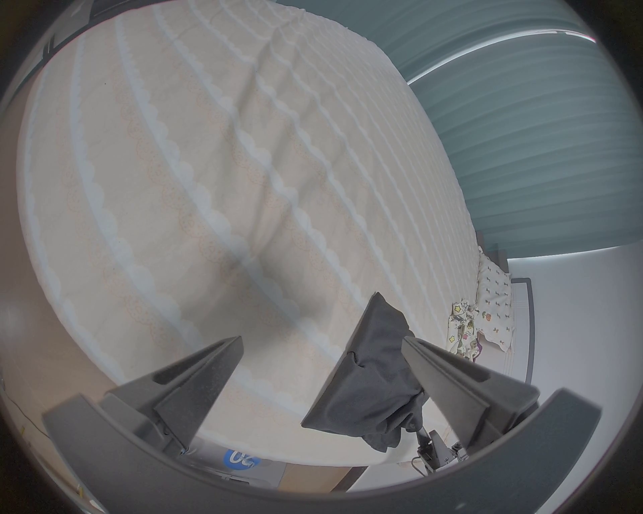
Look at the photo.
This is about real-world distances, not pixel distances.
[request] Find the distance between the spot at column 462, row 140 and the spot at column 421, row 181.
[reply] 1.134 m
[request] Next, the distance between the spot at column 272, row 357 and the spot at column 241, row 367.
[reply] 0.030 m
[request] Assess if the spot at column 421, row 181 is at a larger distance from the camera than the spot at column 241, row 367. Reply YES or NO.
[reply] YES
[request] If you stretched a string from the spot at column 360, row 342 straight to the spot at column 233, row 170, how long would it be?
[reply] 0.235 m
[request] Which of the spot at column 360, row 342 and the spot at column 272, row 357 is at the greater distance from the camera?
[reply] The spot at column 360, row 342
